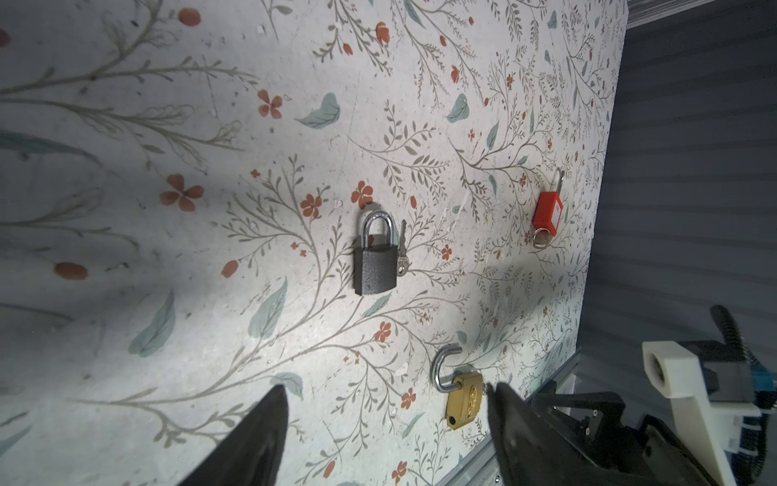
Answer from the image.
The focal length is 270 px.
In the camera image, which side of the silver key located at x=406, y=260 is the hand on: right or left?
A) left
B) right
A
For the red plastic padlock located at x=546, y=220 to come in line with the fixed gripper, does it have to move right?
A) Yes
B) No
B
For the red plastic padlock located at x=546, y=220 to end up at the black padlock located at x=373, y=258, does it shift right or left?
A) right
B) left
B
